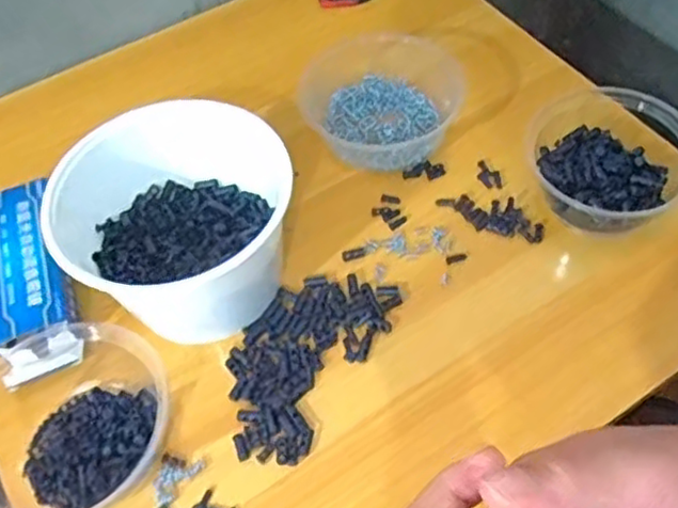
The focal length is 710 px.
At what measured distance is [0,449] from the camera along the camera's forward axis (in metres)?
0.524

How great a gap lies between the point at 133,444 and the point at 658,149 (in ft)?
1.551

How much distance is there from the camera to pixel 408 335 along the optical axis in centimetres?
53.3

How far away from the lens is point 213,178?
0.583m

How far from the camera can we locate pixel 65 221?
50.8 centimetres

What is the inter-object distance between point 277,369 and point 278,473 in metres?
0.075

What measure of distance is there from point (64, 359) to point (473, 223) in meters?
0.331

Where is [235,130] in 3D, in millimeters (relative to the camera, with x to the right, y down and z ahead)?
(-76, -91, 533)

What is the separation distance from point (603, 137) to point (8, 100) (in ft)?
1.878

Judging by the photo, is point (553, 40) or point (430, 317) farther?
point (553, 40)

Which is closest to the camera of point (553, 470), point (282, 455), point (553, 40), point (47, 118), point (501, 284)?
point (553, 470)

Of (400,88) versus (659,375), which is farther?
(400,88)

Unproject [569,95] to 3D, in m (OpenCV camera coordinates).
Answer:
(0.210, -0.145, 0.640)

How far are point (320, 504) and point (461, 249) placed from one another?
22.5 centimetres

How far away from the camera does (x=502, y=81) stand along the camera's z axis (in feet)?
2.194

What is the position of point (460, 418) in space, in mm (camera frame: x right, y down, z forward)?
(85, 115, 493)

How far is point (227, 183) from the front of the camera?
22.82 inches

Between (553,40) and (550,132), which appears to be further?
(553,40)

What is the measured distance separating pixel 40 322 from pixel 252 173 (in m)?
0.193

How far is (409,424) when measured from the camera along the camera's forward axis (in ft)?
1.632

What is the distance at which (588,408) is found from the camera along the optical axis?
0.487 metres

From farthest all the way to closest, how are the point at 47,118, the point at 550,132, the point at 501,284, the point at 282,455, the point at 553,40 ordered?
the point at 553,40, the point at 47,118, the point at 550,132, the point at 501,284, the point at 282,455

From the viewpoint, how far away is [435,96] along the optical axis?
0.652 meters
